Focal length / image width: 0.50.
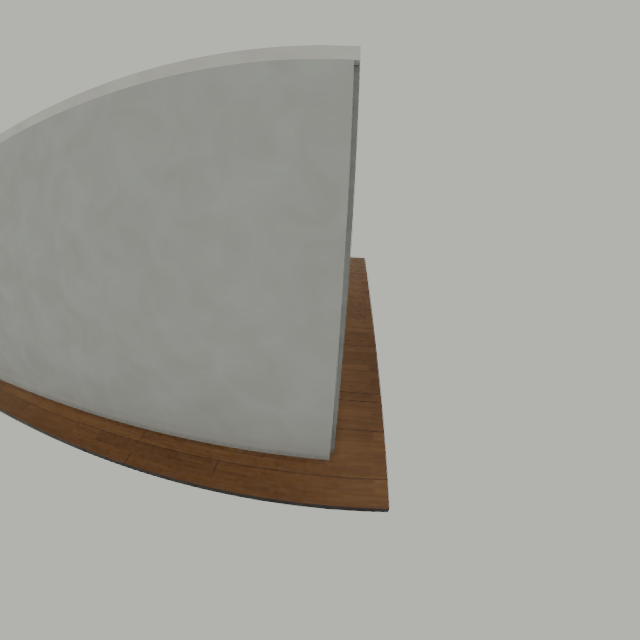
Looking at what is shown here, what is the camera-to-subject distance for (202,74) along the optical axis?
124.4 cm

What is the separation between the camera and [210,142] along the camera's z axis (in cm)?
141.4

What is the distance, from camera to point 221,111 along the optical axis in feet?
4.388

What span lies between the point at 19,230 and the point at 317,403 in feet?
9.059

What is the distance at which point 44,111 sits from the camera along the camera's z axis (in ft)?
4.255

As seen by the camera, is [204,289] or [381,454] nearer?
[204,289]

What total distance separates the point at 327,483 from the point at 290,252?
1621mm

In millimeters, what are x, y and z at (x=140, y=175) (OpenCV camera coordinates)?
(-1029, -828, 1507)

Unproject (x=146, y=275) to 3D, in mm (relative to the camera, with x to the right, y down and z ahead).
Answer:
(-1080, -277, 1780)

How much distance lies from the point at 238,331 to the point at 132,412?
56.13 inches

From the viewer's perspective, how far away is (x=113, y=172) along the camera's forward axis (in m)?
1.502

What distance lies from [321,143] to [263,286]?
82.1cm

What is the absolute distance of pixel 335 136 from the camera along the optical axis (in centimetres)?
136.3

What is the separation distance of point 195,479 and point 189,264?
5.062 feet

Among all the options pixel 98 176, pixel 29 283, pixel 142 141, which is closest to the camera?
pixel 142 141

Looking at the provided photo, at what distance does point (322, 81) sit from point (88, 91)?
4.879 feet

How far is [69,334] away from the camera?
6.821 ft

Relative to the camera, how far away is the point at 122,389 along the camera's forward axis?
7.387ft

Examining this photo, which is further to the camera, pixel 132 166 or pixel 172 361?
pixel 172 361

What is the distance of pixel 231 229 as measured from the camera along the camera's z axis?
161.5 cm

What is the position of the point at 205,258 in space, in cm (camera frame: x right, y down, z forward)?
(-64.4, -34.6, 170.0)

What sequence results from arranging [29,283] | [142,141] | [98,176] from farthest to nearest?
[29,283] > [98,176] > [142,141]

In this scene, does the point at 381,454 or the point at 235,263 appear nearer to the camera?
the point at 235,263
